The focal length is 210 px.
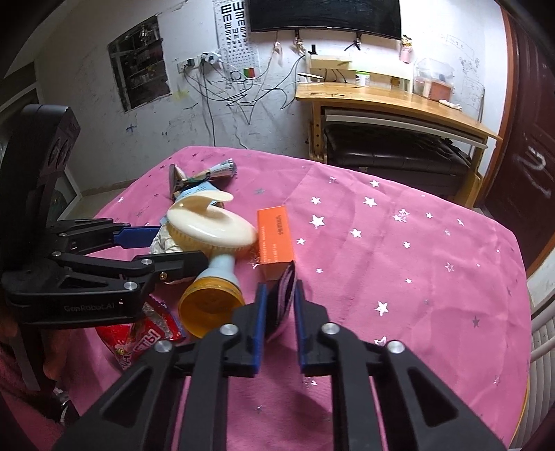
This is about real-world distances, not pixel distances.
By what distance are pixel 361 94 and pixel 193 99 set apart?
1.218 m

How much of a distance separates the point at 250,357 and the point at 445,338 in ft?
0.450

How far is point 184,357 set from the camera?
6.4 centimetres

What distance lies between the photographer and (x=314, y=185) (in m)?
0.234

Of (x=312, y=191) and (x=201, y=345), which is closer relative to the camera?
(x=201, y=345)

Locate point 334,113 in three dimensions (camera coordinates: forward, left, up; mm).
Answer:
(752, -230, 505)

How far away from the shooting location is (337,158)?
35.85 inches

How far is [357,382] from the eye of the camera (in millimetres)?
49

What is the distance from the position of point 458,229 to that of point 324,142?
90.9cm

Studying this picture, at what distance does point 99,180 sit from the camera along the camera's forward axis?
189.8cm

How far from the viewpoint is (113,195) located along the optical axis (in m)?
1.899

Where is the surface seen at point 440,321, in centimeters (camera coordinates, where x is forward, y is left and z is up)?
(11.4, -11.9, -6.2)

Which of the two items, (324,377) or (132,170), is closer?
(324,377)

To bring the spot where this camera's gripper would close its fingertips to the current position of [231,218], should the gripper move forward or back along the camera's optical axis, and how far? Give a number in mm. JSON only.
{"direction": "forward", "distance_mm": 38}

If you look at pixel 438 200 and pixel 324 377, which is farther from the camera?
pixel 438 200

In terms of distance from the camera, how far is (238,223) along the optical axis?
167 mm

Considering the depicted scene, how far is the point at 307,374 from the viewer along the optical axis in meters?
0.066

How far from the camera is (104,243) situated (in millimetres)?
131

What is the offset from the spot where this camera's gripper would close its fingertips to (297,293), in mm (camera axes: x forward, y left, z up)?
(-24, -8, 8)

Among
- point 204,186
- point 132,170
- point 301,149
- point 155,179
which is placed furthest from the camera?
point 132,170

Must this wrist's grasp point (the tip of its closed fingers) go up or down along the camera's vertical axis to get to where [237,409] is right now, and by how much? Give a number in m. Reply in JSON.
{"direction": "down", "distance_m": 0.065}

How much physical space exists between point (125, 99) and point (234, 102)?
1.089 metres

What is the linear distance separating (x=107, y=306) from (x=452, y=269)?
246mm

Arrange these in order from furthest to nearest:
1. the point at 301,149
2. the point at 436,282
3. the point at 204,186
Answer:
1. the point at 301,149
2. the point at 204,186
3. the point at 436,282

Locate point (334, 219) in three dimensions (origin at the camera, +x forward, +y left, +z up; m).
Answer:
(0.194, -0.052, 0.016)

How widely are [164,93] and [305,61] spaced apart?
1.105 metres

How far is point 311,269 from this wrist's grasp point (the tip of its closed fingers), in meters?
0.040
